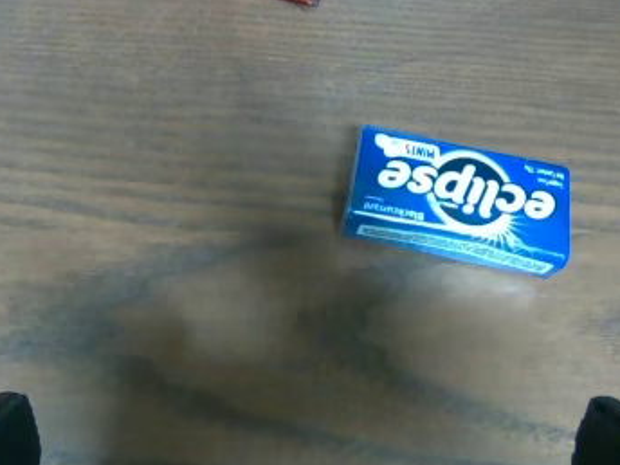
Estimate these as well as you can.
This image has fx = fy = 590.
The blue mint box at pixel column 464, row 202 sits twenty centimetres from the camera.
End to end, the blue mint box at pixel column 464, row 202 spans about seven centimetres.
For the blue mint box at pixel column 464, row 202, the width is four centimetres.
